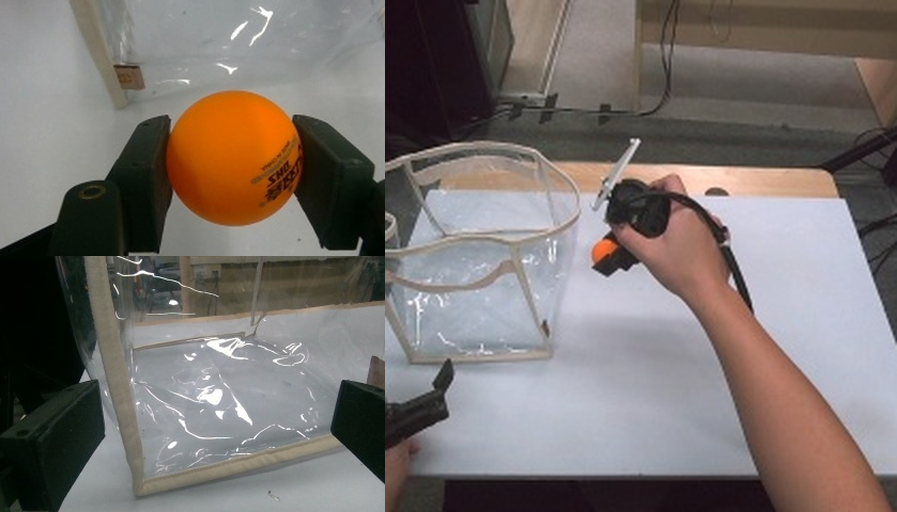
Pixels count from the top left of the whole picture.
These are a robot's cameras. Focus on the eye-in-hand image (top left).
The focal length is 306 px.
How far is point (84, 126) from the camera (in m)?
0.259
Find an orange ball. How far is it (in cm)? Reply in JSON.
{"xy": [234, 158], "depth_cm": 8.5}
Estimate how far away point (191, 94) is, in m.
0.259
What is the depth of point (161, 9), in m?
0.275
